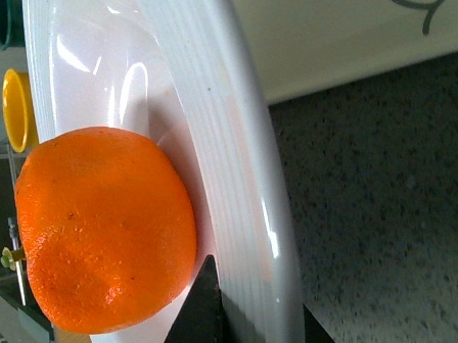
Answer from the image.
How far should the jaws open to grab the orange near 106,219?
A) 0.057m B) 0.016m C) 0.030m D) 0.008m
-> A)
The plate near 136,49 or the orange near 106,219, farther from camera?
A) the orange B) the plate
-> B)
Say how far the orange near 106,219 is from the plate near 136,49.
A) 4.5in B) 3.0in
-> B)
